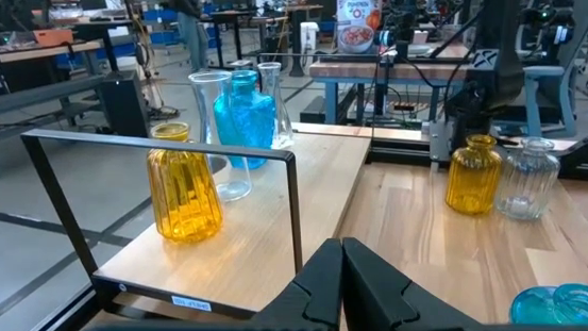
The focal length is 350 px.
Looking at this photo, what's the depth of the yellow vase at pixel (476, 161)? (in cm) roughly 43.6 centimeters
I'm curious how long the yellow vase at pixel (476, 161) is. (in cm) roughly 10.4 centimeters
